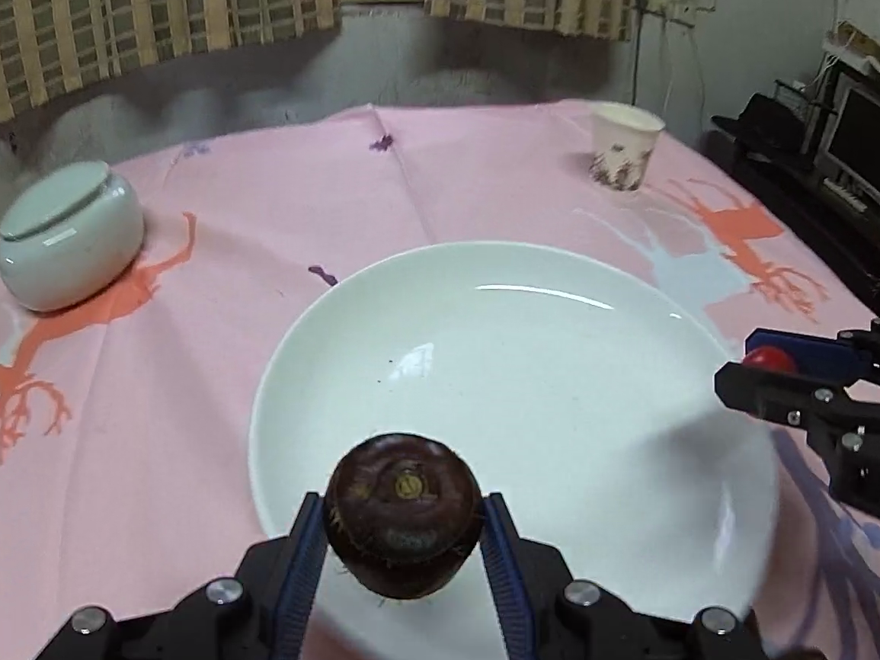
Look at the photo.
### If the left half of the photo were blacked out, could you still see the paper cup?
yes

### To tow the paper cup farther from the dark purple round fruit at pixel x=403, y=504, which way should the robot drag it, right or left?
right

